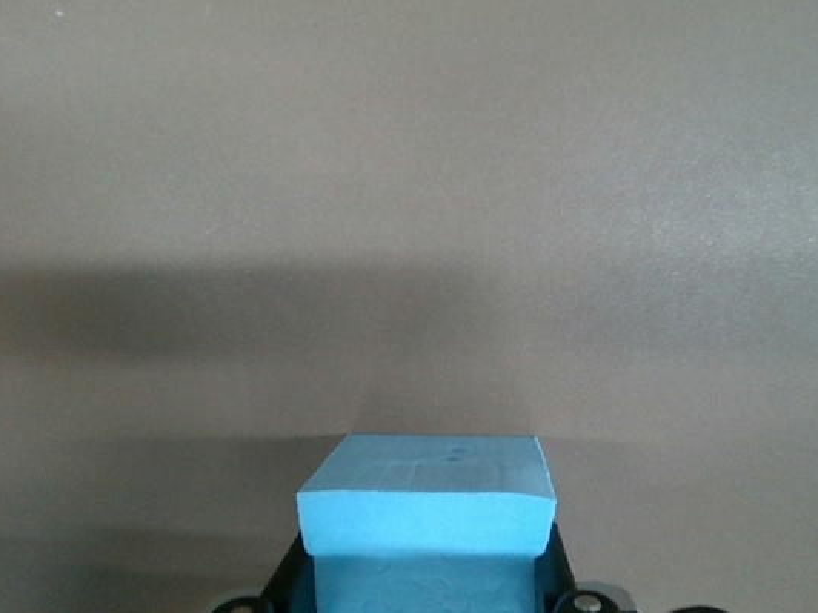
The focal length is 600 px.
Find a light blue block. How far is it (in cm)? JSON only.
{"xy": [425, 527], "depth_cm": 13.4}
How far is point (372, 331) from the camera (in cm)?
18.9
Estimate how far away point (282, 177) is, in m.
0.185
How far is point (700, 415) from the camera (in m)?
0.189
